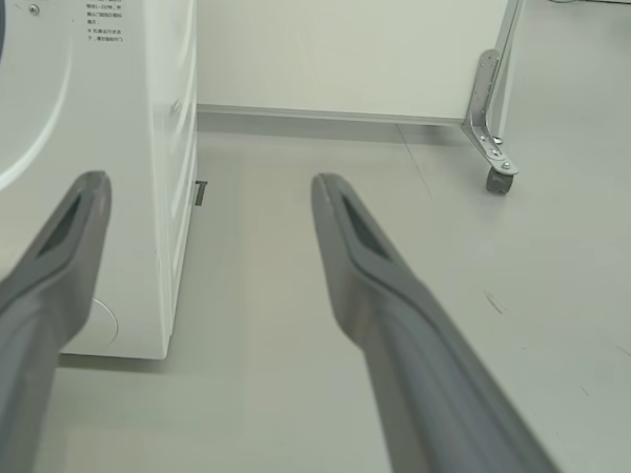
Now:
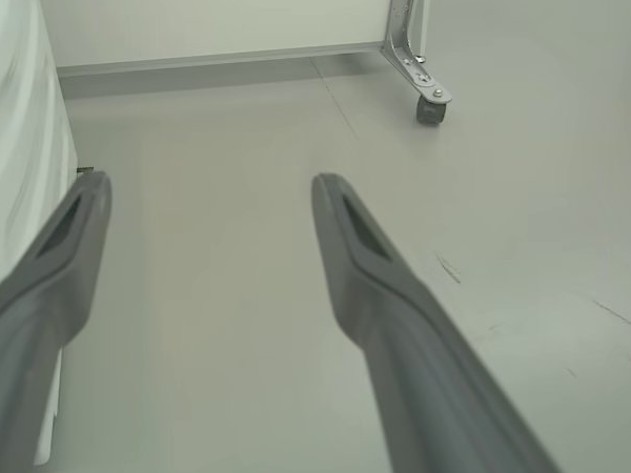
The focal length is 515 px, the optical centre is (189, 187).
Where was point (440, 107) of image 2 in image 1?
[507, 178]
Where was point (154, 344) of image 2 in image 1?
[244, 308]
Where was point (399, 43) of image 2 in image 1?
[477, 122]
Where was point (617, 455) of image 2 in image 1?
[612, 452]
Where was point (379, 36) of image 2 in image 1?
[460, 114]
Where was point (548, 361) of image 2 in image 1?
[566, 378]
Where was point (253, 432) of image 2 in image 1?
[315, 377]
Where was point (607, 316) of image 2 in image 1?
[626, 358]
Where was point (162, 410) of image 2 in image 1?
[246, 350]
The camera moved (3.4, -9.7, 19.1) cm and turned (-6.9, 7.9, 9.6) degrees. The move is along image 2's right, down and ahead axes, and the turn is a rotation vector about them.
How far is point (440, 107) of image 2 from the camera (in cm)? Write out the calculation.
Same point in image 1: (507, 178)
Lens distortion: small
With the camera's turn undone = (507, 178) rotated by (6.9, -7.9, -9.6) degrees = (410, 74)
Parallax in y = 74 - 107 = -33 px
Pixels from centre = 74 - 187 = -113 px
Depth = (focal length * move down - pixels from centre * move ahead) / parallax = (515 * (-9.7) - (-113) * 19.1) / (-33) = (-4995.5 - (-2158.3)) / (-33) = -2837.2 / (-33) = 86.0 cm
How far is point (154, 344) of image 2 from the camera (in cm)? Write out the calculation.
Same point in image 1: (244, 308)
Lens distortion: small
With the camera's turn undone = (244, 308) rotated by (6.9, -7.9, -9.6) degrees = (186, 239)
Parallax in y = 239 - 344 = -105 px
Pixels from centre = 239 - 187 = 52 px
Depth = (focal length * move down - pixels from centre * move ahead) / parallax = (515 * (-9.7) - 52 * 19.1) / (-105) = (-4995.5 - 993.2) / (-105) = -5988.7 / (-105) = 57.0 cm
